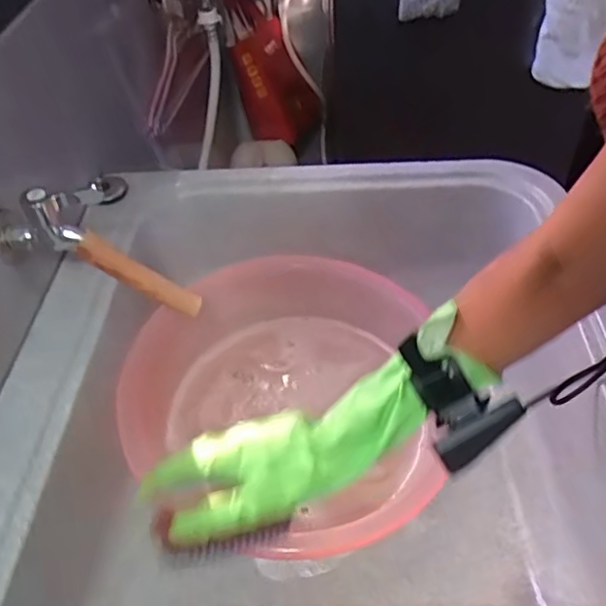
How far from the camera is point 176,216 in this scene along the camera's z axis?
710 mm

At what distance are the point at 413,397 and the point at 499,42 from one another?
1.341 m

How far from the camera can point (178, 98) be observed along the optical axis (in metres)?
1.069

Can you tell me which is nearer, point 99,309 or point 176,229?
point 99,309

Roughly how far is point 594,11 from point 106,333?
1082 mm

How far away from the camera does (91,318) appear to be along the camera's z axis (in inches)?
22.61

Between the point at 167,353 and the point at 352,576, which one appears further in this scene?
the point at 167,353

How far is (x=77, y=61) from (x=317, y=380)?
73.9cm

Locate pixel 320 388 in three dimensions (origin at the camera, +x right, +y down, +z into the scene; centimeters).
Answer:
(2.1, 10.0, 67.1)

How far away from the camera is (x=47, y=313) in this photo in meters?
0.558

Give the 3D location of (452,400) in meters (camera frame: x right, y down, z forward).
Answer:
(0.107, 0.070, 0.412)

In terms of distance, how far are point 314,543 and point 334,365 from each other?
243 mm

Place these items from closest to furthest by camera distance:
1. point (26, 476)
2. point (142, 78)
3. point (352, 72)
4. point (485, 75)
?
point (26, 476) < point (142, 78) < point (352, 72) < point (485, 75)

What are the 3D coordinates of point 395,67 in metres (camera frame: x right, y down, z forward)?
(0.211, -0.539, 1.313)

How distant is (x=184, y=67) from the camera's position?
1.046m

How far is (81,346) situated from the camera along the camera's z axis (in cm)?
56.0

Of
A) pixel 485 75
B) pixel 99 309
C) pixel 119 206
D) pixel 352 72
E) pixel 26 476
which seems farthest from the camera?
pixel 485 75

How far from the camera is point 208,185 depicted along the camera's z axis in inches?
28.01

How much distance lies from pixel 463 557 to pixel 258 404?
0.267 metres

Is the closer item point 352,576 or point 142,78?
point 352,576

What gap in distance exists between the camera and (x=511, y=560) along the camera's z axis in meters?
0.564

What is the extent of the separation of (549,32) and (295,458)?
41.05 inches

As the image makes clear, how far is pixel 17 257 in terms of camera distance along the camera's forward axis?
0.539m
